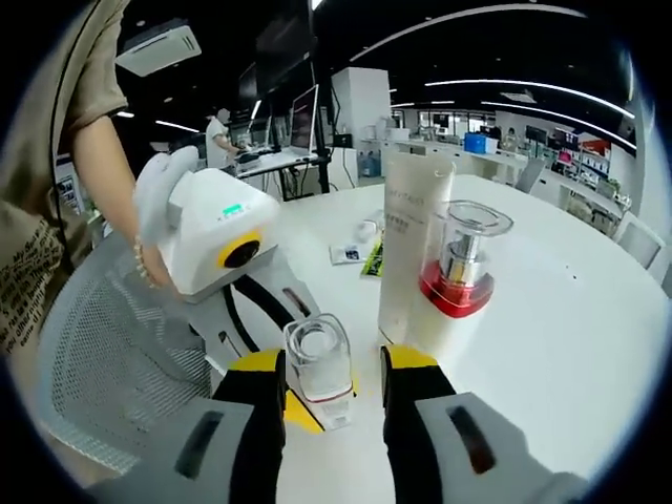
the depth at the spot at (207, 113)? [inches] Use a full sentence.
In camera coordinates, the spot at (207, 113) has a depth of 147in.
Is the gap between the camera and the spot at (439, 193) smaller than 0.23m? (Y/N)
Y.
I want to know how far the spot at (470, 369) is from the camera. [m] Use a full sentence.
In camera coordinates, the spot at (470, 369) has a depth of 0.17m.
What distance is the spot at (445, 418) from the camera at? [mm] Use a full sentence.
In this image, the depth of the spot at (445, 418) is roughly 41mm.
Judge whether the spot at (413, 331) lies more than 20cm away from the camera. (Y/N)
N.
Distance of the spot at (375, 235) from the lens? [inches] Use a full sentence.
The range from the camera to the spot at (375, 235) is 17in.
